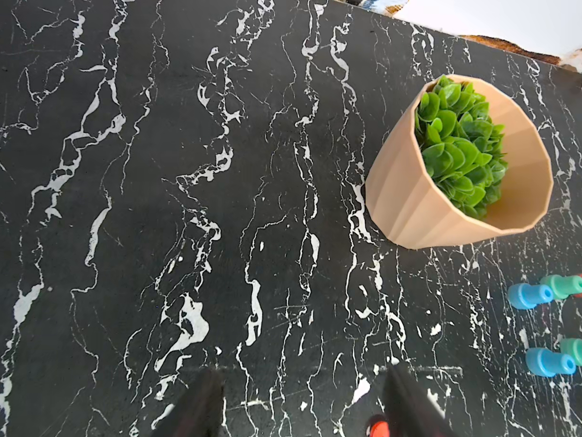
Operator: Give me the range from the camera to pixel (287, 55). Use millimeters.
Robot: roughly 384 mm
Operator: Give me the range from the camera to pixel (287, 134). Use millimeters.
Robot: roughly 351 mm
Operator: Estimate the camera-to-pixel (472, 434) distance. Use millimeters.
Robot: roughly 302 mm
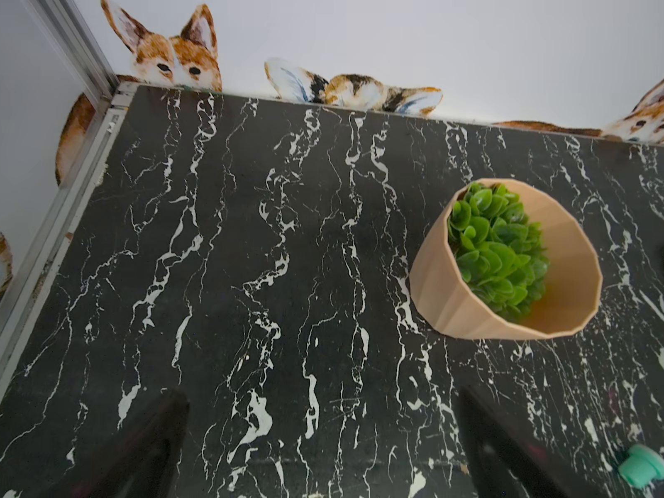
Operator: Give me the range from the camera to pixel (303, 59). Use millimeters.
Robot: roughly 405 mm
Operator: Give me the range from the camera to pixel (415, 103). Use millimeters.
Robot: roughly 467 mm
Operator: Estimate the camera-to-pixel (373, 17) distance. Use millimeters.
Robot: roughly 361 mm
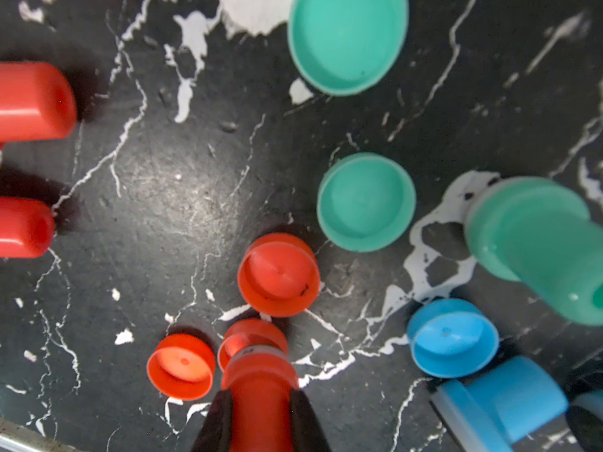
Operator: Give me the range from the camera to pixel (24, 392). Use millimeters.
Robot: roughly 131 mm
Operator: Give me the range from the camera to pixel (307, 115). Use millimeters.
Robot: roughly 86 mm
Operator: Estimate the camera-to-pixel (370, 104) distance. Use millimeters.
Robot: roughly 85 mm
